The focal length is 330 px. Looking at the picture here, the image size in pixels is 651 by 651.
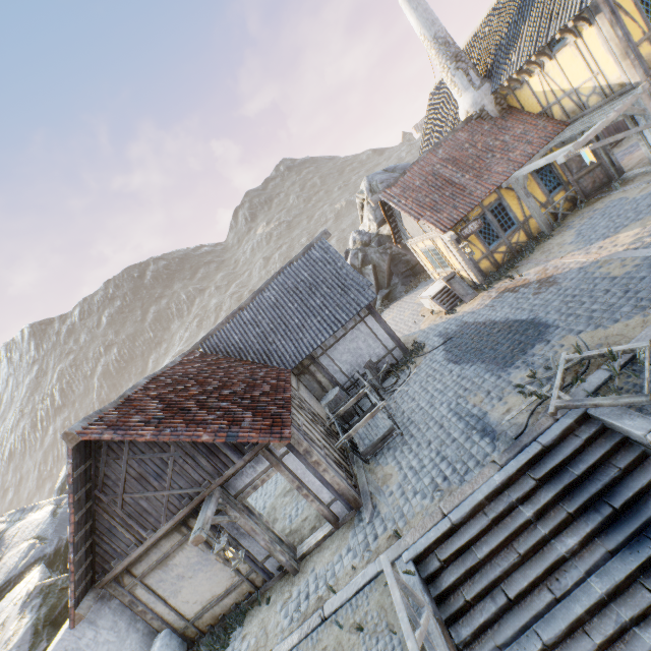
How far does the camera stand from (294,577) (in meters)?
7.91

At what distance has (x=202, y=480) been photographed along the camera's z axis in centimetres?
743

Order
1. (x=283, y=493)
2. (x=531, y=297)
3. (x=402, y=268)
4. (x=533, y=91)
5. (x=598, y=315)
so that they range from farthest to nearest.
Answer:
(x=402, y=268), (x=533, y=91), (x=283, y=493), (x=531, y=297), (x=598, y=315)

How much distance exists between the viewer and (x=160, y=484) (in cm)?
733

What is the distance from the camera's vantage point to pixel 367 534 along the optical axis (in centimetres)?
740

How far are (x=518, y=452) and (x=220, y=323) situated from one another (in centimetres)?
1152

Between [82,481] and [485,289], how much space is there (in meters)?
14.0

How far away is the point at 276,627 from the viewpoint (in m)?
7.11

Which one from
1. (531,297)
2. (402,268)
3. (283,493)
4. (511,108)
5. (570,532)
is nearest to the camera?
(570,532)

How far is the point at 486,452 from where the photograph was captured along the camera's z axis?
6.95 meters

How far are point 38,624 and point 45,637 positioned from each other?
1.67ft

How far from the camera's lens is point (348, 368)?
1325 centimetres

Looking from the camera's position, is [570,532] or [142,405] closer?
[570,532]

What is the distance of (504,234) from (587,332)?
714 cm

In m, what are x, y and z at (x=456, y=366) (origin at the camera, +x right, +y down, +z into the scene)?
(4.16, 1.31, 10.36)

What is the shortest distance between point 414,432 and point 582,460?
3.98 m

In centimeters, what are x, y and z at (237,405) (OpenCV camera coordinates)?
(-225, 204, 834)

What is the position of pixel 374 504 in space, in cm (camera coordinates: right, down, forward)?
(121, 439, 801)

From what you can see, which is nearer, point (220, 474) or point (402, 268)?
point (220, 474)

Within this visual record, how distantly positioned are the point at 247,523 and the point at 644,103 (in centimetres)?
1682

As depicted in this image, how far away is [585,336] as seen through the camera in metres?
7.63

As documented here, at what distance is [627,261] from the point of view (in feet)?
28.6

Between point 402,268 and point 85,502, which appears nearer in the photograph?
point 85,502
